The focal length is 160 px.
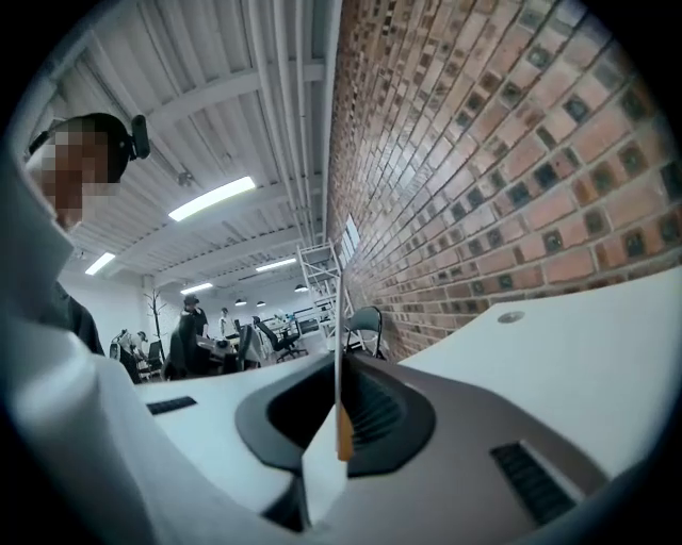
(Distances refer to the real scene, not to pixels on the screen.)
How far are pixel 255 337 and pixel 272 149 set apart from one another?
2.467 metres

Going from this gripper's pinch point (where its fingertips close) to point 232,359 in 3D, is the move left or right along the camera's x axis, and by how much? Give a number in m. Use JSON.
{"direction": "left", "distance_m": 0.134}

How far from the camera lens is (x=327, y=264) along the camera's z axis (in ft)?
11.420

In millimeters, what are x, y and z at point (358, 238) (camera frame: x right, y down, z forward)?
(165, -285, 1428)

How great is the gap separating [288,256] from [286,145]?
10.592 feet

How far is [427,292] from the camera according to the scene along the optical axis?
68.2 centimetres

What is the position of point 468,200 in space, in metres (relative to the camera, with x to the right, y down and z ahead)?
(0.370, -0.202, 0.371)

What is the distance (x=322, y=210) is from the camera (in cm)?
330.9

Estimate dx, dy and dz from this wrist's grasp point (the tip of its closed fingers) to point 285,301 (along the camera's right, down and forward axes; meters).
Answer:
(-1.603, 0.859, 4.406)

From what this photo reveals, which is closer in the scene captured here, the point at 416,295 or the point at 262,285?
the point at 416,295

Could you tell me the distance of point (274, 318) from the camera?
12.373 feet

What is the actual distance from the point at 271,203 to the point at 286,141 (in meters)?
1.210

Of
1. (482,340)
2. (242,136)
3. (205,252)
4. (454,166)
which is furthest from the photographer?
(205,252)

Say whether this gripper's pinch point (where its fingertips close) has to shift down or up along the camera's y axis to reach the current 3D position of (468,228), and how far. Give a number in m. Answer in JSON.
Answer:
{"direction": "up", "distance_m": 0.180}

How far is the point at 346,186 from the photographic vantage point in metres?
1.325

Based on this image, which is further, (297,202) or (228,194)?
(297,202)

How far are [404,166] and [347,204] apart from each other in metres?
0.920

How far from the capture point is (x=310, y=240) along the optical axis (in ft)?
13.144

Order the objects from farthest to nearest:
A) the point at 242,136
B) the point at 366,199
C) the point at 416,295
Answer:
the point at 242,136, the point at 366,199, the point at 416,295

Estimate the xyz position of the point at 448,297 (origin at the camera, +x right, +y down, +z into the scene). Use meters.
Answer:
(0.424, 0.106, 0.561)

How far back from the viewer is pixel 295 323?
13.548 feet

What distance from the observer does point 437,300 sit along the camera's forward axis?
0.629m

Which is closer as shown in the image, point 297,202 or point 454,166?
point 454,166

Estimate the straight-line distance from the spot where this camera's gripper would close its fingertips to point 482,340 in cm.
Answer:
30.0

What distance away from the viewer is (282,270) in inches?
179.15

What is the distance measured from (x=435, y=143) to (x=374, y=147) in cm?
42.6

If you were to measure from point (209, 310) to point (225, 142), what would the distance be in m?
4.690
